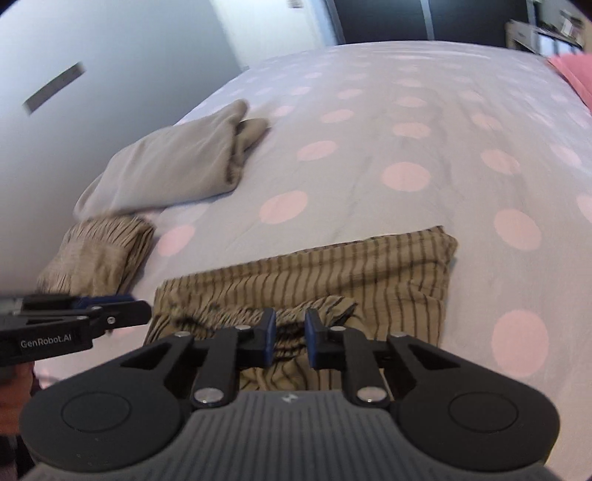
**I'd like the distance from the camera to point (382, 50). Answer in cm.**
The estimated depth of point (382, 50) from the camera is 86.9 centimetres.

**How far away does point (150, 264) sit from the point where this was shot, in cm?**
Point (150, 264) sits 40.6 centimetres from the camera.

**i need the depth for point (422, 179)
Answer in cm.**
The range from the camera to point (422, 179) is 35.2 centimetres.

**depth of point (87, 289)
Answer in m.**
From the lens, point (87, 289) is about 0.326 metres away.

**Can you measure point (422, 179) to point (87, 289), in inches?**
Measured point to point, point (422, 179) and point (87, 289) are 20.3 inches apart.

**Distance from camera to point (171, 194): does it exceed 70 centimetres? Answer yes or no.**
No

